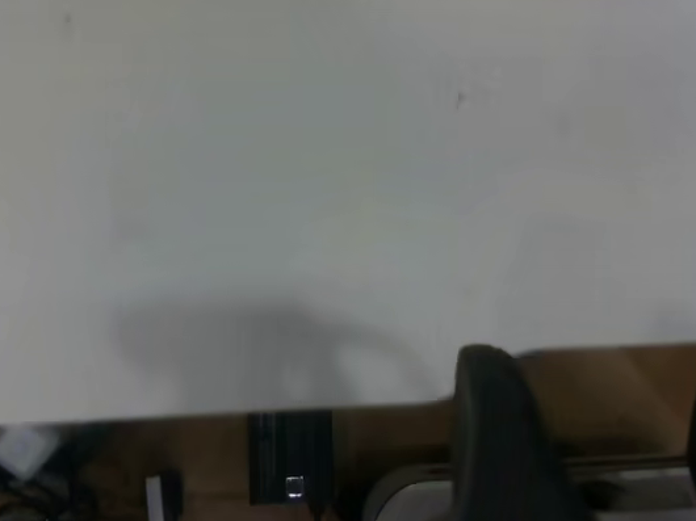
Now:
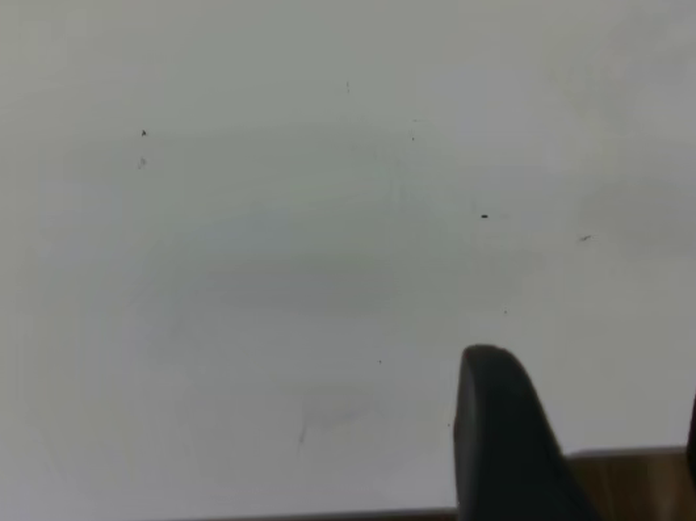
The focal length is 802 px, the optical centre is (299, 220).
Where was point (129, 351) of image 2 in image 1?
[68, 250]
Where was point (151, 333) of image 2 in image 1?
[92, 232]
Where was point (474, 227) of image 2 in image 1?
[445, 113]
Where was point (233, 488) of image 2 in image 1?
[184, 392]
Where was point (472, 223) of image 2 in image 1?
[443, 109]
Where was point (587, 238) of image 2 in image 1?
[565, 127]
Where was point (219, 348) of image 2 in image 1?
[167, 248]
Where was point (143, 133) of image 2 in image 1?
out of view
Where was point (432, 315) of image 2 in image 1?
[393, 214]
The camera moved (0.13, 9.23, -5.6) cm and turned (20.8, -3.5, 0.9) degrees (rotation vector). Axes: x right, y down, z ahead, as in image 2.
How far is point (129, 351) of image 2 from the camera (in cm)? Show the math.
Match in image 1: (68, 250)
Lens distortion: small
Corrected for the turn = (68, 250) rotated by (-20.8, 3.5, -0.9) degrees = (106, 560)
Shift in y = 560 - 351 = 209 px
Pixels from centre = 560 - 220 = 340 px
Depth = (focal length * move down - pixels from centre * move ahead) / shift = (802 * 9.23 - 340 * (-5.6)) / 209 = (7402.46 - (-1904)) / 209 = 9306.46 / 209 = 44.5 cm
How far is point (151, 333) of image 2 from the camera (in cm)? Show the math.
Match in image 1: (92, 232)
Lens distortion: small
Corrected for the turn = (92, 232) rotated by (-20.8, 3.5, -0.9) degrees = (133, 539)
Shift in y = 539 - 333 = 206 px
Pixels from centre = 539 - 220 = 319 px
Depth = (focal length * move down - pixels from centre * move ahead) / shift = (802 * 9.23 - 319 * (-5.6)) / 206 = (7402.46 - (-1786.4)) / 206 = 9188.86 / 206 = 44.6 cm
